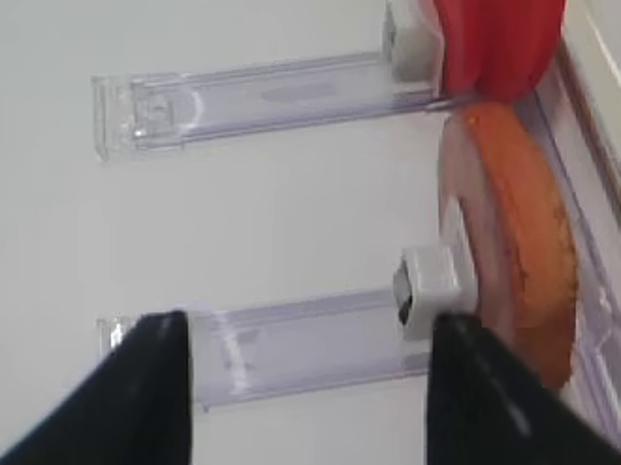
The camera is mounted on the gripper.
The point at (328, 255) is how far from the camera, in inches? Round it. 14 inches
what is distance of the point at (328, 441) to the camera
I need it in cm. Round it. 32 centimetres
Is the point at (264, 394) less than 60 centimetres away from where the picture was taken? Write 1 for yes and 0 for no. 1
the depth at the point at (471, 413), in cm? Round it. 10 centimetres
